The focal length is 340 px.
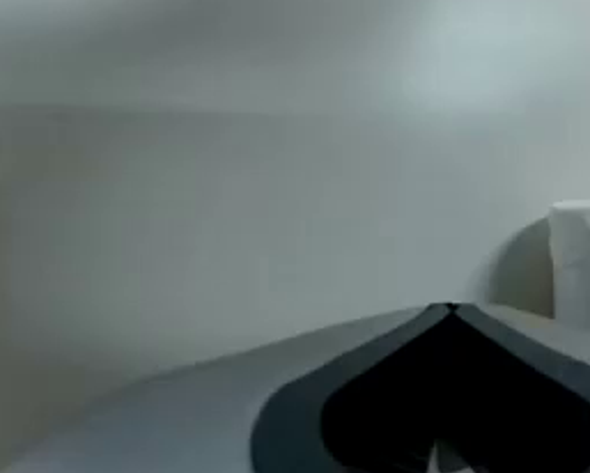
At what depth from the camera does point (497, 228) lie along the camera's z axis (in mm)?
207

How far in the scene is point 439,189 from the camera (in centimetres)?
20.7

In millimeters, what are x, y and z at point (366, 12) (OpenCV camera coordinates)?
(38, -149, 202)

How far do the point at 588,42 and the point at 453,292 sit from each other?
25.6 cm

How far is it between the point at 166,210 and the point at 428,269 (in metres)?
0.16

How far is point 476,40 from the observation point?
0.655ft

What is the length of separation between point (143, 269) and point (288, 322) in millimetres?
85

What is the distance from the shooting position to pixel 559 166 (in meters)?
0.20

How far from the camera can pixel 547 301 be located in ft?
0.68

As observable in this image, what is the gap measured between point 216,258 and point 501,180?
185 millimetres

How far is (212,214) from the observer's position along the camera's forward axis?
8.25 inches

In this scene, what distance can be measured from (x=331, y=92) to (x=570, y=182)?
0.624 feet

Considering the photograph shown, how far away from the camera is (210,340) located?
21.3 cm

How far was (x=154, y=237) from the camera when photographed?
0.21 meters

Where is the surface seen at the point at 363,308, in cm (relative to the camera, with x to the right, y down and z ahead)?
(3.9, 4.4, 21.2)

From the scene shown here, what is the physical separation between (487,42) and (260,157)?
0.18 meters

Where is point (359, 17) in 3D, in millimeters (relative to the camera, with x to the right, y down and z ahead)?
(33, -145, 202)

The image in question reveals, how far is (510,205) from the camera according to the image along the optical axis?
205 mm
